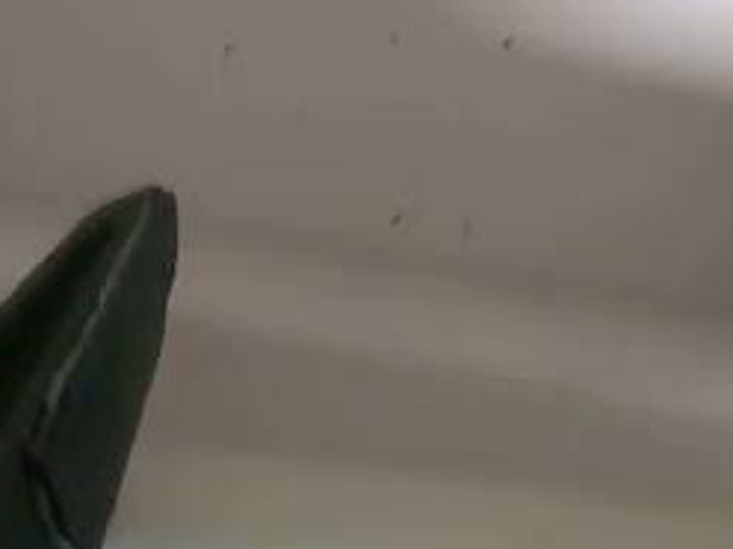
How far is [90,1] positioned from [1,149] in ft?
0.16

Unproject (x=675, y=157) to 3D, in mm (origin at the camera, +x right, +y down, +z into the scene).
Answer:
(97, -37, 294)

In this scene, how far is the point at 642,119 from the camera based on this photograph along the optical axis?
0.29 meters

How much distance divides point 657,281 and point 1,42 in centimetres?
20.6

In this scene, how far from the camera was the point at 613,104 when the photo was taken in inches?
11.43

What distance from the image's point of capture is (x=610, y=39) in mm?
287

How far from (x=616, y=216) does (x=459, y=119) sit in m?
0.06

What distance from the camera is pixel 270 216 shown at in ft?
0.95

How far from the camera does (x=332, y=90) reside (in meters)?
0.29

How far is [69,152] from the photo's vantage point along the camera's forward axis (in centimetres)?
28.8

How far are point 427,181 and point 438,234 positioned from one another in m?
0.02

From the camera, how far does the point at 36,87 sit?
11.23 inches

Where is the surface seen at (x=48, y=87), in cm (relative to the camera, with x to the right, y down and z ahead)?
(-8.9, -5.4, 28.5)

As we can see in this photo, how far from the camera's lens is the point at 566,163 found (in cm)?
29.3

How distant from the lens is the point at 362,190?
0.29 m

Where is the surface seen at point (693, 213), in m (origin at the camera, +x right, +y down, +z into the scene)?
(0.104, -0.019, 0.297)

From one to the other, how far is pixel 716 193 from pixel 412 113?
0.10m

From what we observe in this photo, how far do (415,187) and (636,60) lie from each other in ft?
0.26
